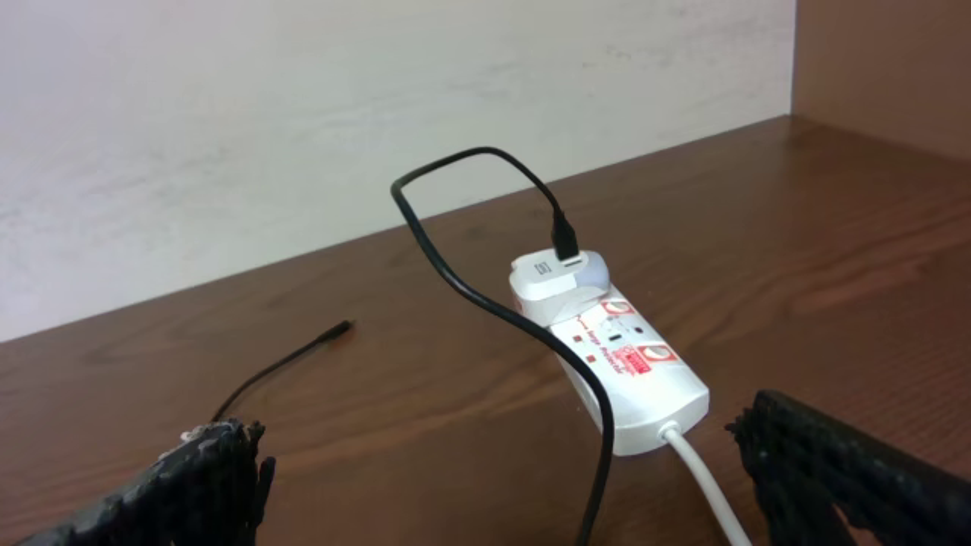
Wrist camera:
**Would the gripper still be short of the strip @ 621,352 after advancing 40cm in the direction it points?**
no

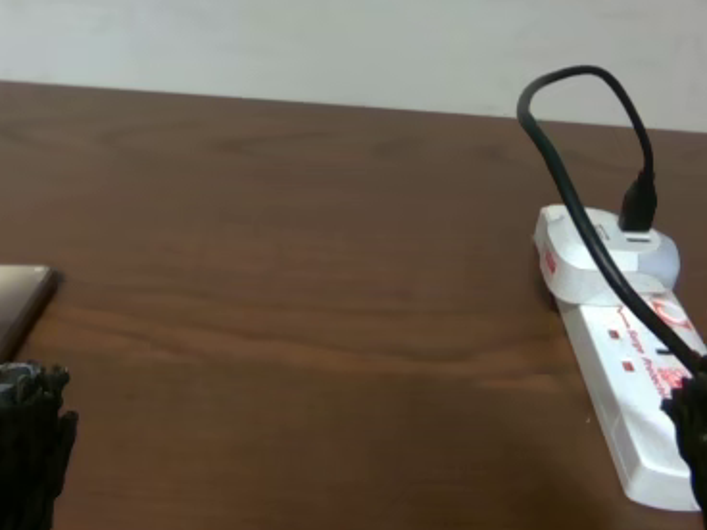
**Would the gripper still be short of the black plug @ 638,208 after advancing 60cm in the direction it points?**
no

